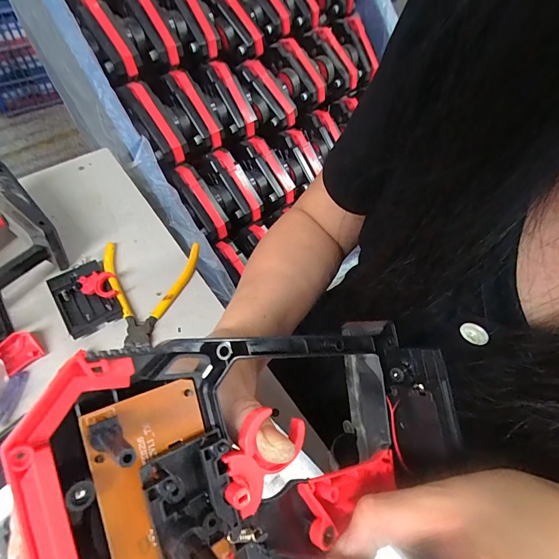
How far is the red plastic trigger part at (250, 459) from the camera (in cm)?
14.6
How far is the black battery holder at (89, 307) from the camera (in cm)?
38.5
